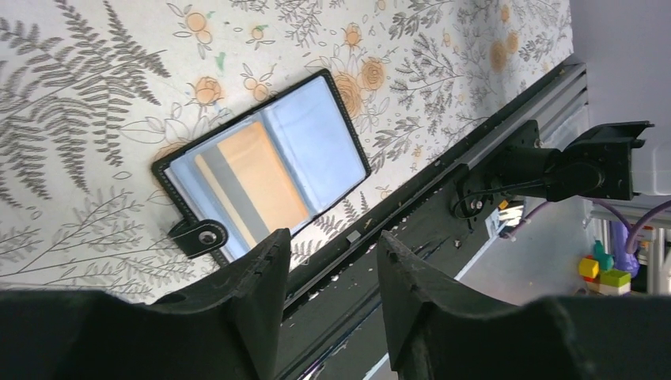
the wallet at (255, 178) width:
9.8 centimetres
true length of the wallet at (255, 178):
15.9 centimetres
